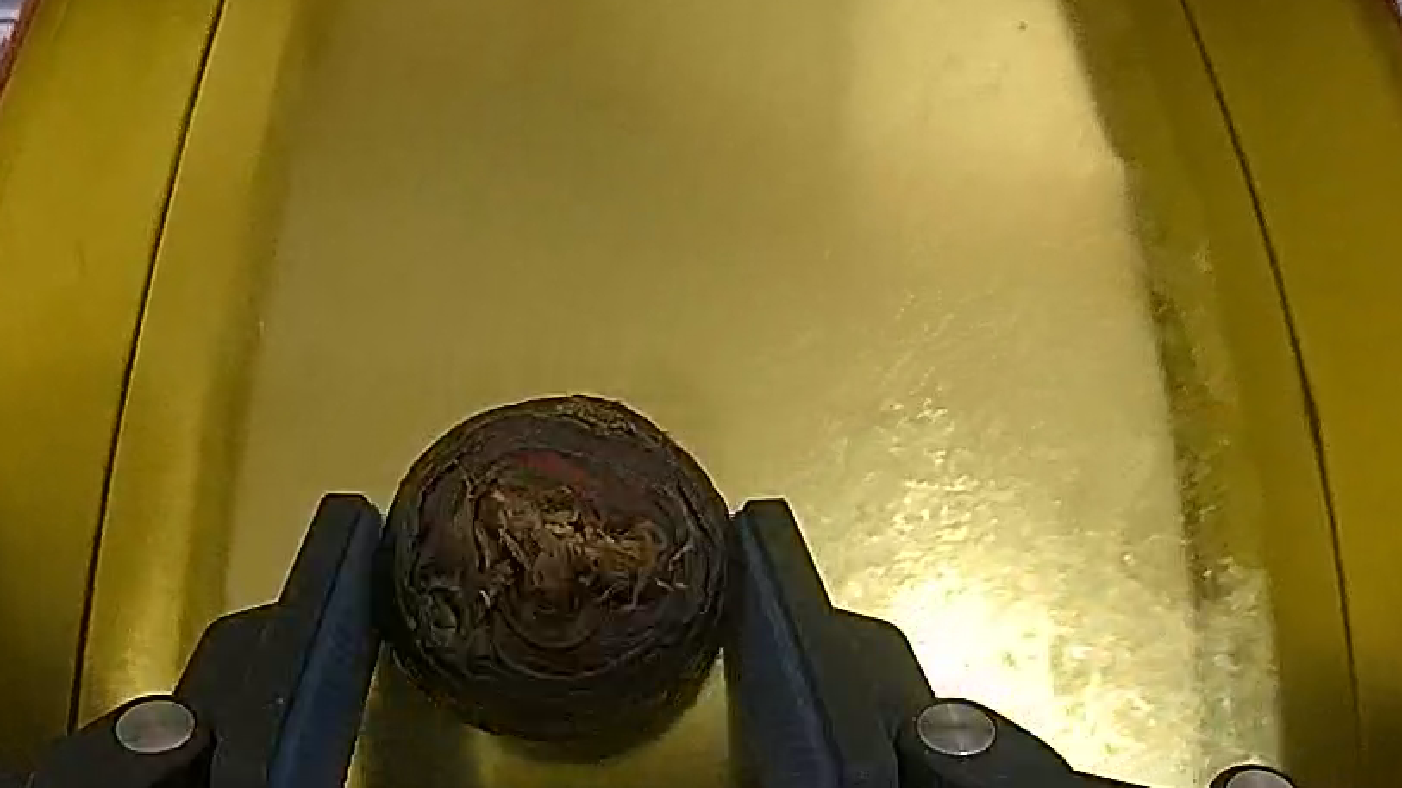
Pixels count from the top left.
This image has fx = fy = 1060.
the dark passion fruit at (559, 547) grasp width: 3.7cm
